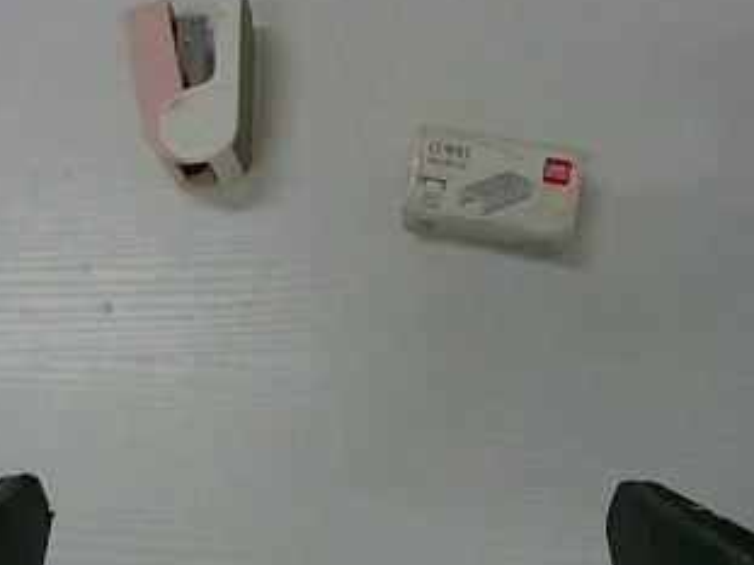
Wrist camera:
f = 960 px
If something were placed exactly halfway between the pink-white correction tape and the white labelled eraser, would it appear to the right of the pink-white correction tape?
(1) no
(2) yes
(2)
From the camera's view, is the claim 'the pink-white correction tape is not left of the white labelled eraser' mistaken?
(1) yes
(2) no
(1)
